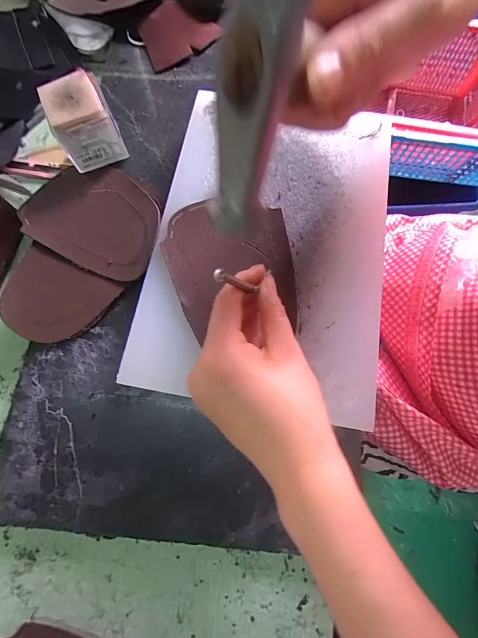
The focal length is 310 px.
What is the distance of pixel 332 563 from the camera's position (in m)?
0.146

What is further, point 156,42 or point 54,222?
point 156,42

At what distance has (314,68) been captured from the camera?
4.21 inches

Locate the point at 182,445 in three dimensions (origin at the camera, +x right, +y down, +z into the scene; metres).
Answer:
(-0.046, 0.104, 0.256)

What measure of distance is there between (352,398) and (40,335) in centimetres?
26.6

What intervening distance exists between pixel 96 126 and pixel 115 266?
0.423ft

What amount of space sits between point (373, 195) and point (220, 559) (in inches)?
13.34

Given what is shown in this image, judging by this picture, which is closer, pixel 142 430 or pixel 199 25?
pixel 142 430

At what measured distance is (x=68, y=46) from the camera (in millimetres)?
375

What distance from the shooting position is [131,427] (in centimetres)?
26.0

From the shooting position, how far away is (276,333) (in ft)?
0.633

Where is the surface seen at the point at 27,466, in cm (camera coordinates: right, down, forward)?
(-17.1, 11.8, 25.4)

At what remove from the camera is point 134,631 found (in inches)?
9.68

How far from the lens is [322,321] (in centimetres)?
24.8

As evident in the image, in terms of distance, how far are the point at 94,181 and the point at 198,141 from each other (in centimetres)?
11.5

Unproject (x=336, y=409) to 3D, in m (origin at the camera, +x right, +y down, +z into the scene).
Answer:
(0.073, 0.067, 0.231)

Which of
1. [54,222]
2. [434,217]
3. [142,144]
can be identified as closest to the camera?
[54,222]

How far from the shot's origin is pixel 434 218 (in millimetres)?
404

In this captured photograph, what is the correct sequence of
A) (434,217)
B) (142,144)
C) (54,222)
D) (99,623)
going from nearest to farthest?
(99,623), (54,222), (142,144), (434,217)

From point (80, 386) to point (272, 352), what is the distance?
0.181 m

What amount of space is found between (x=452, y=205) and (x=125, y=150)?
2.154ft

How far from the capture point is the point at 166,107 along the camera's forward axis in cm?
34.3

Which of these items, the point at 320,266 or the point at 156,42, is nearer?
the point at 320,266
